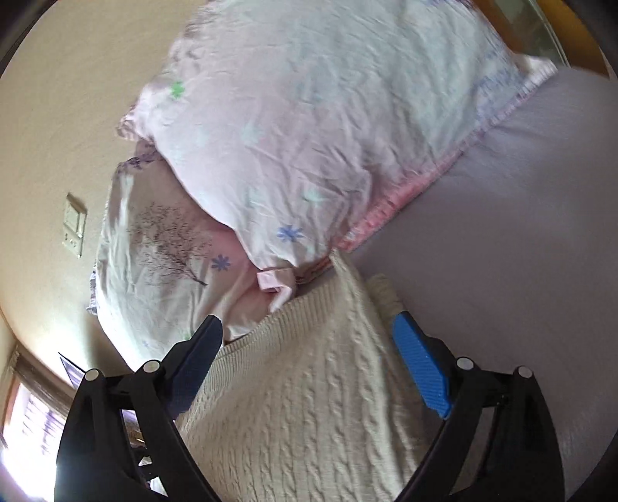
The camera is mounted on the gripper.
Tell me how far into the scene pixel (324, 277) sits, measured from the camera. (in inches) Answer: 11.0 inches
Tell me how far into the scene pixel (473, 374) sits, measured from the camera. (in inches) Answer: 2.4 inches
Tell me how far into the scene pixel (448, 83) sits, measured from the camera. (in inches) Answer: 5.7 inches
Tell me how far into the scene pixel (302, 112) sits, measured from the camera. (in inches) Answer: 6.9 inches
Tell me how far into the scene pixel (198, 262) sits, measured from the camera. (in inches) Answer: 12.2 inches
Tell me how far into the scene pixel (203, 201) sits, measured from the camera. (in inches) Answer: 10.5 inches
